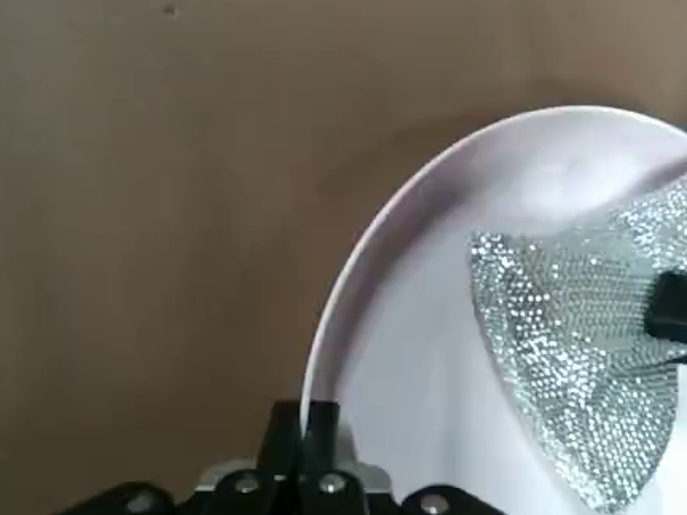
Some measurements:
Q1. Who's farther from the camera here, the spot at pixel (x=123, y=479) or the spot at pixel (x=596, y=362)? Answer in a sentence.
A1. The spot at pixel (x=596, y=362) is more distant.

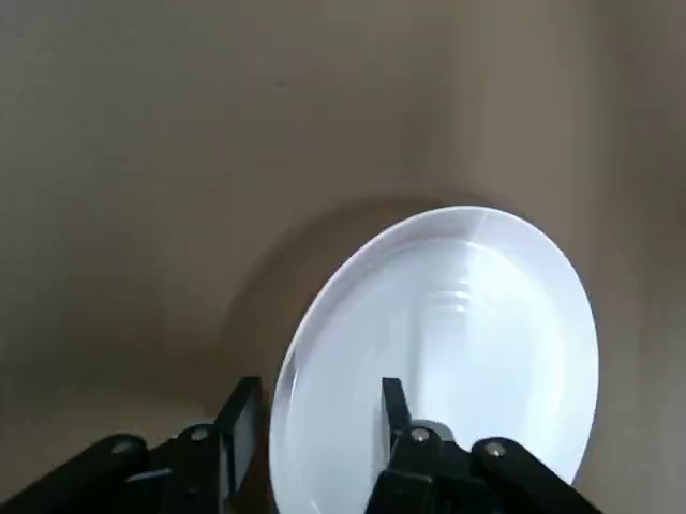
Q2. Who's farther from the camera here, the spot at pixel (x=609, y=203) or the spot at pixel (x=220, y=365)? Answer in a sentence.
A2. The spot at pixel (x=609, y=203) is more distant.

